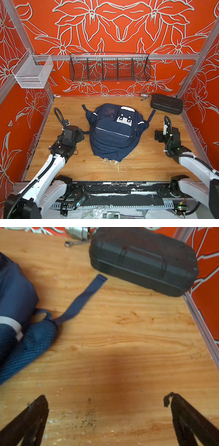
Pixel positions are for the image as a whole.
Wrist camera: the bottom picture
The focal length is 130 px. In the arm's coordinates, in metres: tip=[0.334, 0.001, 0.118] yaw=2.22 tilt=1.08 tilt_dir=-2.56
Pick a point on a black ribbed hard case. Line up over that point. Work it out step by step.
Black ribbed hard case: at (142, 257)
Going straight down, the gripper lands at: (98, 410)
Gap right in the image ≈ 0.080 m
Gap up in the image ≈ 0.257 m
Image right, in the arm's axes = (cos(yaw), sin(yaw)) = (cos(2.22), sin(2.22)) = (-0.605, 0.797)
Image up, in the arm's axes = (-sin(yaw), cos(yaw)) = (-0.797, -0.605)
Move = gap right × image right + gap up × image up = 0.080 × (-0.605, 0.797) + 0.257 × (-0.797, -0.605) = (-0.253, -0.092) m
New position = tip + move = (0.334, 0.001) + (-0.253, -0.092) = (0.081, -0.091) m
Distance to move = √((-0.253)² + (-0.092)²) = 0.269 m
Lined up before the move (within 0.02 m)? 0.269 ≥ 0.02, so no
